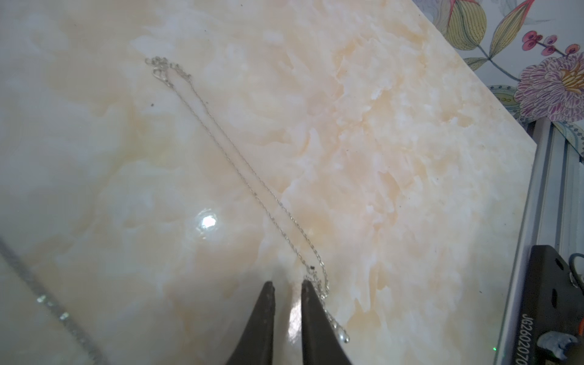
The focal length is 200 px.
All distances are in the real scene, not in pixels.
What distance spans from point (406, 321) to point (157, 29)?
0.740 ft

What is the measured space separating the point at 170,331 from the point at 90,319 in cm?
3.0

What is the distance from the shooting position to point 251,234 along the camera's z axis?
0.11 m

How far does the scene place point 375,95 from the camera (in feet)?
0.57

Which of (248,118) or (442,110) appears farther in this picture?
(442,110)

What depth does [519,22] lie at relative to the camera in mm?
260

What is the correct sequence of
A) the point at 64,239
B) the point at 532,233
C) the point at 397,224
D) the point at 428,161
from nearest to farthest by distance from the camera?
the point at 64,239 < the point at 397,224 < the point at 428,161 < the point at 532,233

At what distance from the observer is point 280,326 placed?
0.330 ft

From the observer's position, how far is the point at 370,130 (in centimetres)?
16.1

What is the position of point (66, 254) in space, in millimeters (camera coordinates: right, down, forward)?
(-90, 29, 83)

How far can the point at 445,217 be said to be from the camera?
0.16m

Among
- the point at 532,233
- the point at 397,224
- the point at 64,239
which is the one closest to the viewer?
the point at 64,239

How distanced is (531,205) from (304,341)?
0.27 metres

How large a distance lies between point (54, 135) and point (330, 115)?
0.15 meters

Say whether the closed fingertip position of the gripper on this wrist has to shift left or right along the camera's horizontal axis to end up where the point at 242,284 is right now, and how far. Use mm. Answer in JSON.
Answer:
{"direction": "left", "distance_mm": 23}

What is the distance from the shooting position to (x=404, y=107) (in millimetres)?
184

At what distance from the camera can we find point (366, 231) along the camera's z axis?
5.24 inches

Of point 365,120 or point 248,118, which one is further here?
point 365,120

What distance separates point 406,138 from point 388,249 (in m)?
0.09

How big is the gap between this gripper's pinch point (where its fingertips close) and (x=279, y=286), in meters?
0.01

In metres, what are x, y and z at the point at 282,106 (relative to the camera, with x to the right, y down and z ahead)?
(-0.005, -0.046, 0.140)

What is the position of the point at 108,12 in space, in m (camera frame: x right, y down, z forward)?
(-0.104, -0.089, 0.117)

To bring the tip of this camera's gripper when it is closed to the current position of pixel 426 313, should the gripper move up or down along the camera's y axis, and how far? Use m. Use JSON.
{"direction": "down", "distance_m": 0.031}

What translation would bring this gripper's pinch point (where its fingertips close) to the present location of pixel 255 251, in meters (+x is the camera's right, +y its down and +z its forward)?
(-0.018, -0.014, 0.012)

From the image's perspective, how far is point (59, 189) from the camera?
0.09 m

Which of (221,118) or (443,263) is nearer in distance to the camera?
(221,118)

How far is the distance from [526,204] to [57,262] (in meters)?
0.35
